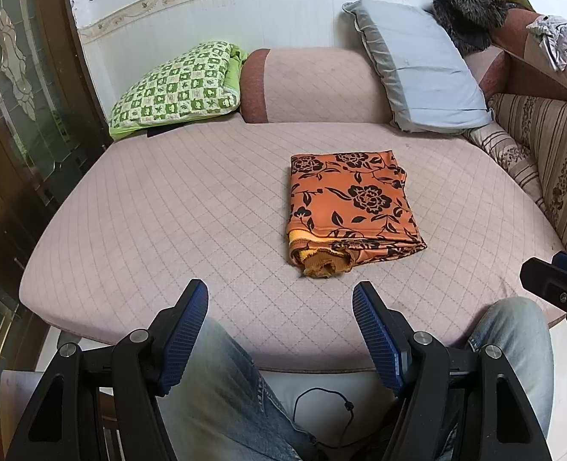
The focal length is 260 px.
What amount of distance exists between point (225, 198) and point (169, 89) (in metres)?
0.519

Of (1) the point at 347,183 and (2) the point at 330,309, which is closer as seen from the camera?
(2) the point at 330,309

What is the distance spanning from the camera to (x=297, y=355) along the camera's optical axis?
13.32 inches

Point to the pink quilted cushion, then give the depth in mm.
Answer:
(180, 216), 518 mm

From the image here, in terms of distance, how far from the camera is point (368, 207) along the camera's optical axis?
1.407 feet

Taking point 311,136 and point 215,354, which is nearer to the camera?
point 215,354

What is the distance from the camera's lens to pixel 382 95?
2.400 feet

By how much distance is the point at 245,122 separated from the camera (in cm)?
84.6

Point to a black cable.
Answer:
[349,406]

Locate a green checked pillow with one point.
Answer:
(176, 86)

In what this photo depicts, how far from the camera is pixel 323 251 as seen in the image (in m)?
0.381

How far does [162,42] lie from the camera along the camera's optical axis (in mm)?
865

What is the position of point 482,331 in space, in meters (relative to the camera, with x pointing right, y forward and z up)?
(0.298, 0.289, -0.154)

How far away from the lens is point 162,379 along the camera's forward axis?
0.061 m

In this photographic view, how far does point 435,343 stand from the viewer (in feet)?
0.227

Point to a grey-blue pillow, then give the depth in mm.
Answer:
(419, 67), 606 mm

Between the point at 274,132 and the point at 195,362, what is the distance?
69.0 centimetres

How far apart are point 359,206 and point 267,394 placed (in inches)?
12.85

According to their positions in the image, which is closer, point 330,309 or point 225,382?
point 225,382

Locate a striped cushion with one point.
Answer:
(560, 157)

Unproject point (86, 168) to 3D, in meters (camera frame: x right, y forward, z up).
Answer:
(-0.979, 1.014, 0.301)

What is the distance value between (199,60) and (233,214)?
2.092 ft

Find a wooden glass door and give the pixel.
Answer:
(5, 92)
